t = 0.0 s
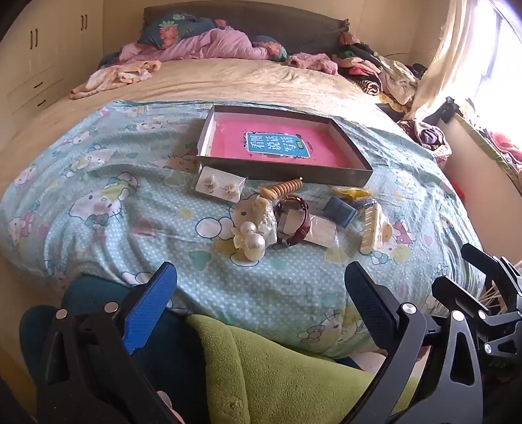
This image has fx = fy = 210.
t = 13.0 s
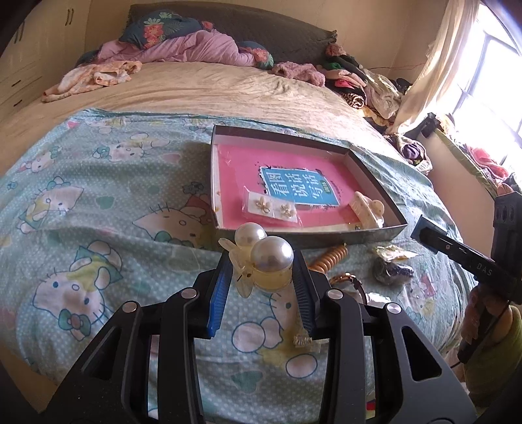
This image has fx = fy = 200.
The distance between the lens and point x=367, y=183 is 36.7 centimeters.
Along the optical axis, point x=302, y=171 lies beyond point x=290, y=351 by 19.3 centimeters.
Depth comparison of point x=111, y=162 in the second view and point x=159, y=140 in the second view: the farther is point x=159, y=140 in the second view.
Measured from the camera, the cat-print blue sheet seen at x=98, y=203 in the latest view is 19.8 centimeters away.
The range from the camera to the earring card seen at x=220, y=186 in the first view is 28.3 centimeters.
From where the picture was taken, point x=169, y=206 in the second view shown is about 22.7 centimeters away.
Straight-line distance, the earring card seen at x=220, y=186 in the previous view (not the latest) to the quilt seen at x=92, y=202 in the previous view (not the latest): 21.0 centimeters.
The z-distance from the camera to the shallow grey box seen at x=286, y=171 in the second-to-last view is 30.9 centimeters.
